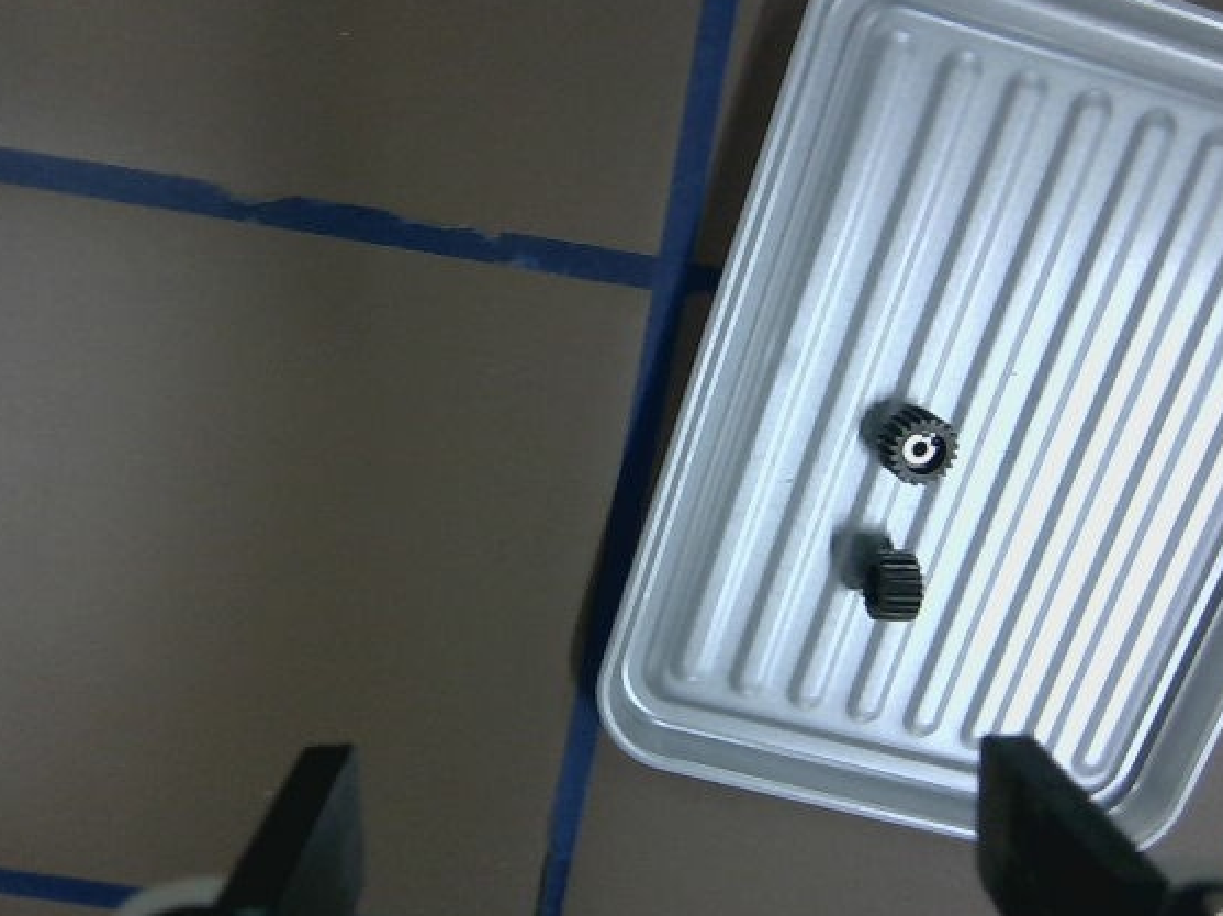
Which way should the camera turn, right or left, for the ribbed metal tray at (x=1013, y=218) to leave the frame before whatever is at the centre of the current view does?
left
Where would you grab the ribbed metal tray at (x=1013, y=218), its right or left side, to pull it in toward the middle of the image?
left
